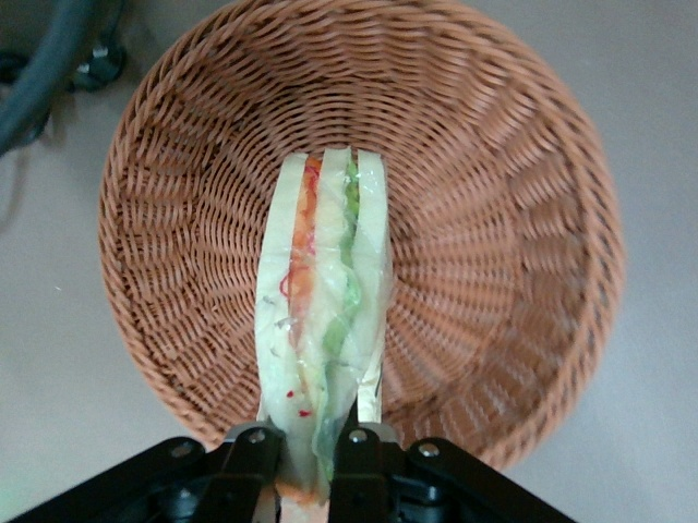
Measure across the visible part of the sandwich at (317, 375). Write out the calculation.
Actual span ≈ 12.2 cm
Edges: (309, 501), (332, 149)
Span in pixels = √((332 − 309)² + (501 − 149)²) = 353 px
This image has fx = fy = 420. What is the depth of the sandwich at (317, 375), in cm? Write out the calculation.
Depth = focal length × actual span / span in pixels = 420 × 12.2 / 353 = 14.5 cm
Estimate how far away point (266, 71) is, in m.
0.246
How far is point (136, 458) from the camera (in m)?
0.107
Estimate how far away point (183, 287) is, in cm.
29.7
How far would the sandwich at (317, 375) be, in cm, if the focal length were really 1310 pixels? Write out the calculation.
Depth = focal length × actual span / span in pixels = 1310 × 12.2 / 353 = 45.3 cm
